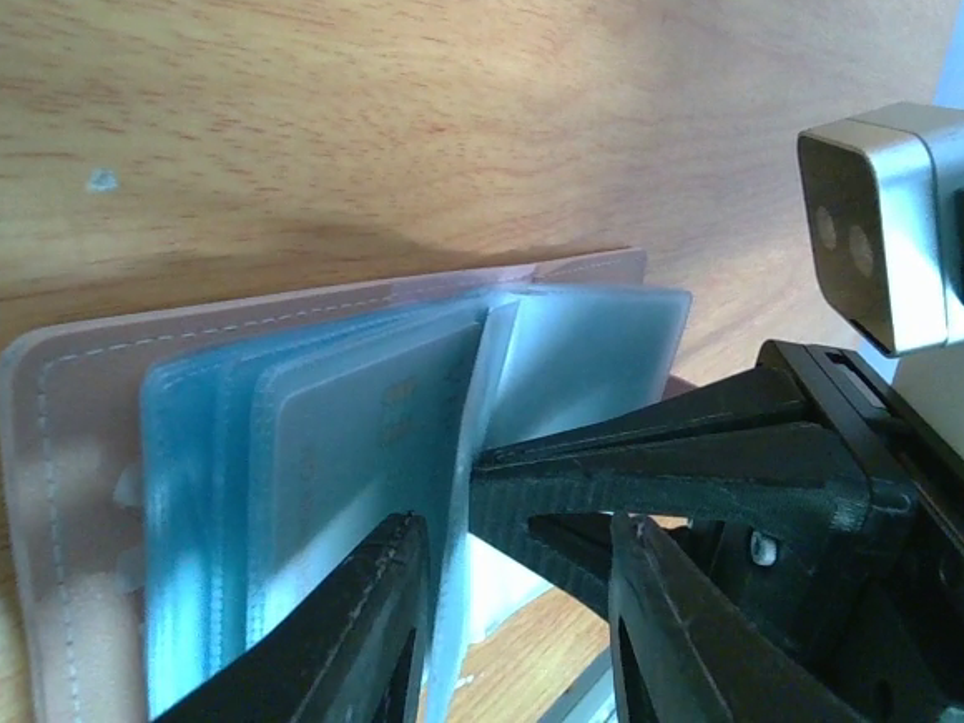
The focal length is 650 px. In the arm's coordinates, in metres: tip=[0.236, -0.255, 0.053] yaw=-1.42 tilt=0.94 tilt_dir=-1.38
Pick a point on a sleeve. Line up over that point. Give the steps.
Sleeve: at (388, 424)
Going straight down, the gripper lands at: (379, 472)
Error right in the picture ≈ 0.003 m
Error up in the picture ≈ 0.008 m
Picture right, in the arm's axes = (cos(yaw), sin(yaw)) = (cos(-1.42), sin(-1.42)) = (0.150, -0.989)
Picture up, in the arm's axes = (-sin(yaw), cos(yaw)) = (0.989, 0.150)
Move = error right · picture right + error up · picture up = 0.003 · (0.150, -0.989) + 0.008 · (0.989, 0.150) = (0.008, -0.002) m
New position = tip + move = (0.236, -0.255) + (0.008, -0.002) = (0.244, -0.257) m
Length of the move = √(0.008² + (-0.002)²) = 0.008 m
Lined up before moving (within 0.02 m)? 0.008 < 0.02, so yes
